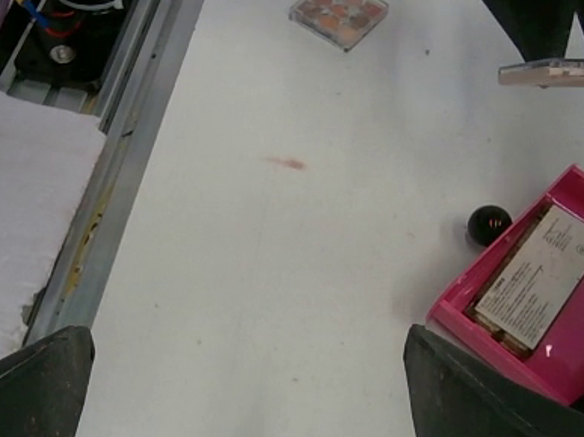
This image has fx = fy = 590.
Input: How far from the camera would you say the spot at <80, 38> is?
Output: 49.8 centimeters
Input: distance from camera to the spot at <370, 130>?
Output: 49.3 centimeters
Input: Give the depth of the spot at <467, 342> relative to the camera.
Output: 37.8 centimeters
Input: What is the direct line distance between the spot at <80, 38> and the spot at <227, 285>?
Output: 25.5 centimeters
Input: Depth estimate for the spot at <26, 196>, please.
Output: 41.1 centimeters
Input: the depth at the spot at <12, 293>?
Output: 36.9 centimeters
